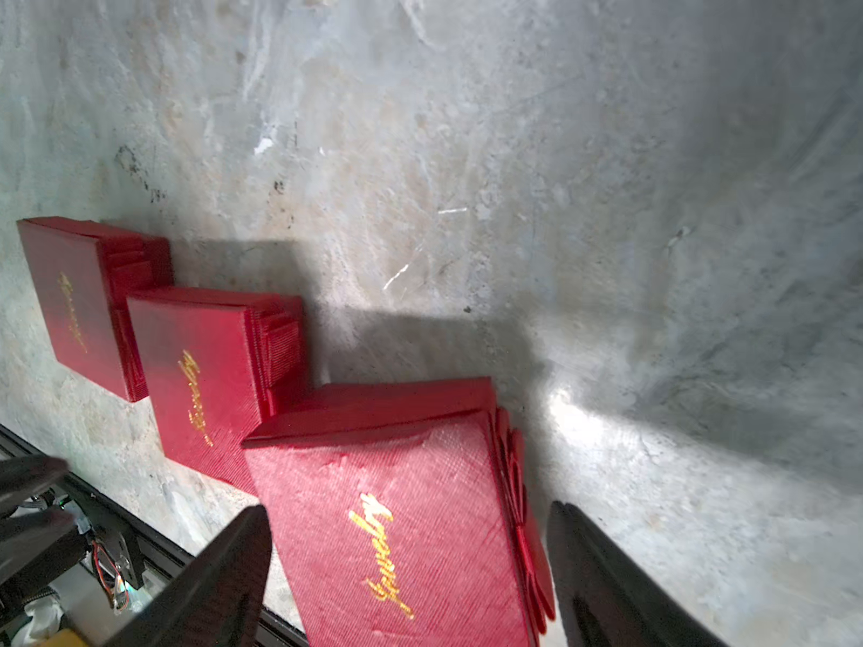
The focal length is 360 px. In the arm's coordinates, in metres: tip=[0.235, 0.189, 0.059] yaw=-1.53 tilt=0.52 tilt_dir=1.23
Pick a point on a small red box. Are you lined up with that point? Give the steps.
Small red box: at (221, 342)
Going straight down, the gripper lands at: (432, 482)
Offset right in the image: about -0.095 m
Offset up in the image: about 0.026 m
Image right, in the arm's axes = (cos(yaw), sin(yaw)) = (cos(-1.53), sin(-1.53)) = (0.041, -0.999)
Image up, in the arm's axes = (-sin(yaw), cos(yaw)) = (0.999, 0.041)
Move = offset right * image right + offset up * image up = -0.095 * (0.041, -0.999) + 0.026 * (0.999, 0.041) = (0.022, 0.096) m
New position = tip + move = (0.235, 0.189) + (0.022, 0.096) = (0.257, 0.285) m
Distance to move = sqrt(0.022^2 + 0.096^2) = 0.098 m
Lined up (within 0.02 m)? 0.098 >= 0.02, so no
